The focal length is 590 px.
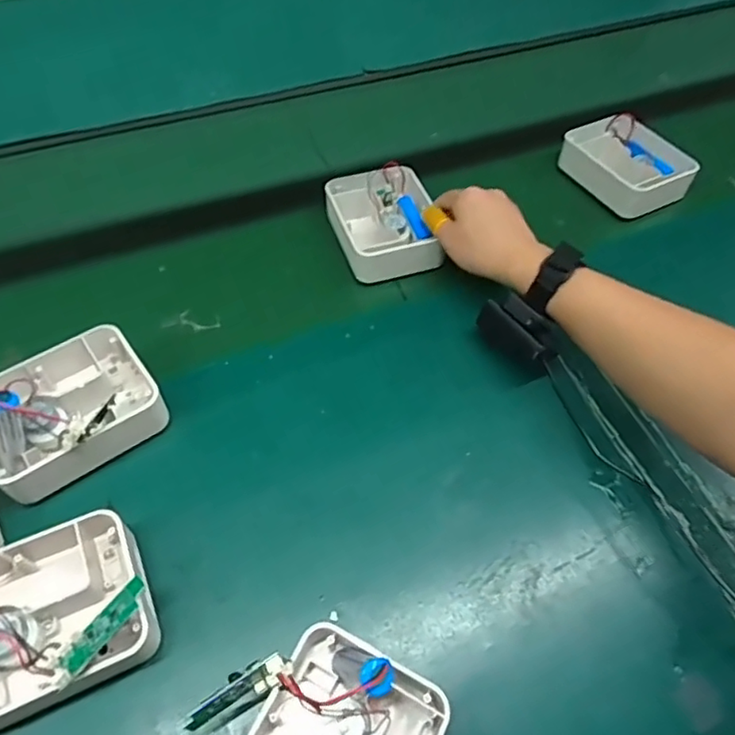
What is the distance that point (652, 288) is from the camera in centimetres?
70.1

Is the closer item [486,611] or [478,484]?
[486,611]

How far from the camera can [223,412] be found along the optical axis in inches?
19.59

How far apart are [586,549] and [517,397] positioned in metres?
0.129

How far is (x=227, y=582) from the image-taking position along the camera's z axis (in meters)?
0.425

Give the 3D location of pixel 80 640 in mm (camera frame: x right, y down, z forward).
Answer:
(-175, 167, 363)

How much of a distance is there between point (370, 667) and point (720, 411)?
0.281 meters

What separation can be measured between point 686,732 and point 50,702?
1.339ft

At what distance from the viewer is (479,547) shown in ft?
1.461

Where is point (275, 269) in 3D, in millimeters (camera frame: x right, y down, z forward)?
(-95, -101, 610)

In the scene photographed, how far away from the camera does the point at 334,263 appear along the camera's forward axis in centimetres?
61.3

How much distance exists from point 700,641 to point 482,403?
0.741 ft

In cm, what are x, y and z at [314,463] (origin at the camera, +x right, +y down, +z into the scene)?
(-4.2, 7.7, 47.6)

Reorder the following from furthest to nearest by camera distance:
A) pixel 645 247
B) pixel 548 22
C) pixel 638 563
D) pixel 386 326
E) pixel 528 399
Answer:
pixel 548 22 > pixel 645 247 > pixel 386 326 > pixel 528 399 > pixel 638 563

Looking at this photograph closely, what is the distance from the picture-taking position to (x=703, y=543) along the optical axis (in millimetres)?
446

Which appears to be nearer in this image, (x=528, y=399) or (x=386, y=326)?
(x=528, y=399)

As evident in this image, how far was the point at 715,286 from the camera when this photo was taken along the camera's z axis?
27.26 inches

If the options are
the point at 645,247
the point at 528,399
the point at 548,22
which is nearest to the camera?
the point at 528,399

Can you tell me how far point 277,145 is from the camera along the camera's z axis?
71.2 cm

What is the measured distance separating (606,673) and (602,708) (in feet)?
0.072

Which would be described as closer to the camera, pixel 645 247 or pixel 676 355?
pixel 676 355

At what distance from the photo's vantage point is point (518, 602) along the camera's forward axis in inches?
16.62

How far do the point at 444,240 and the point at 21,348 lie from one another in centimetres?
40.2
